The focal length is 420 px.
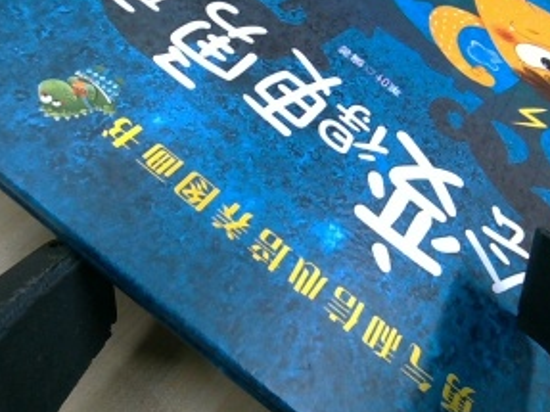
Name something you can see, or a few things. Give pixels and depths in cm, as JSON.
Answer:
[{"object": "blue book", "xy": [276, 204], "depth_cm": 8.5}]

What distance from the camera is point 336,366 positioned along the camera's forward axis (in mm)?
72

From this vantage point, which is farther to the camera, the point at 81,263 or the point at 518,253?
the point at 518,253

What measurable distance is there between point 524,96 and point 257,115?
11.6cm

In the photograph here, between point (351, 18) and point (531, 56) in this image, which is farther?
point (531, 56)

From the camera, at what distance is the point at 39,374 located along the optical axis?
0.061 metres

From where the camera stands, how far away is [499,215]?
105 mm

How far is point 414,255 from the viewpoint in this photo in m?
0.090

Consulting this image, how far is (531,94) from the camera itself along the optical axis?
0.159 meters

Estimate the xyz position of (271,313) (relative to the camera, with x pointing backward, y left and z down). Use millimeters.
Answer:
(-73, 1, 19)

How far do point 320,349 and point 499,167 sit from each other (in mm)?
82

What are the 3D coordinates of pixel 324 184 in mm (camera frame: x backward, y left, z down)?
(-92, -11, -5)

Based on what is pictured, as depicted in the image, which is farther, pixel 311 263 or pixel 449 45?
pixel 449 45

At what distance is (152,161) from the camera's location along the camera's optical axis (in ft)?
0.265

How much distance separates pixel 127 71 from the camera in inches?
3.55

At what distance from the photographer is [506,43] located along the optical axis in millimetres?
174

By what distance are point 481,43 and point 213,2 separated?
0.376 feet

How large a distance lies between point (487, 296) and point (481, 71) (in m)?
0.099
